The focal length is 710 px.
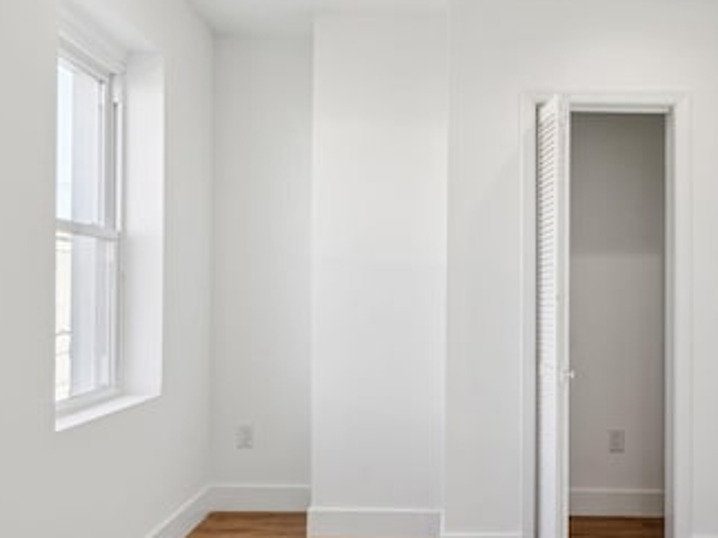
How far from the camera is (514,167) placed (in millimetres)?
3242

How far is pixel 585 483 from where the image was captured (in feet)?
12.7

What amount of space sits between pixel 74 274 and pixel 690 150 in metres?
2.78

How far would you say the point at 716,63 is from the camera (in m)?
3.13

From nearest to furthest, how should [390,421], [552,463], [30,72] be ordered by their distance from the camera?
[30,72] → [552,463] → [390,421]

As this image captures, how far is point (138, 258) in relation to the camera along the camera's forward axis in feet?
11.4

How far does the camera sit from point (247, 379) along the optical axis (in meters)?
4.14

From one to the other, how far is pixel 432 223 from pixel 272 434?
1.52m

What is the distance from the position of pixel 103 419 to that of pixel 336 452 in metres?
1.26

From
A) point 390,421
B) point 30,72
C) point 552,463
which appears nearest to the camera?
point 30,72

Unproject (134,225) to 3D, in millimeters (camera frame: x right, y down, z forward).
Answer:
(-1013, -198, 3481)

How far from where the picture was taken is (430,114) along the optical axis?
3689mm

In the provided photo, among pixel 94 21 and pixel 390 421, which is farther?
pixel 390 421

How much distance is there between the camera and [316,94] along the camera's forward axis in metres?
3.74

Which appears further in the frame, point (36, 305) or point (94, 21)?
point (94, 21)

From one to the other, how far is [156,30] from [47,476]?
1.96 metres

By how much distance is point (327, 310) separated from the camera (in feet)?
12.3

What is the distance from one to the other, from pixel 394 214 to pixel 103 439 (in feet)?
5.60

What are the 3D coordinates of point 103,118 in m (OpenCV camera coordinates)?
(-1.12, -0.67, 3.41)

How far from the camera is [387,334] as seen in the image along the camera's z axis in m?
3.71

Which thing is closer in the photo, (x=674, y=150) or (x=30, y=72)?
(x=30, y=72)

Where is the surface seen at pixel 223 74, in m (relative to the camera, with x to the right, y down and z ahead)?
(-0.74, -1.10, 4.20)

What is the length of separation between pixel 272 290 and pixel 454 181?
4.51 ft
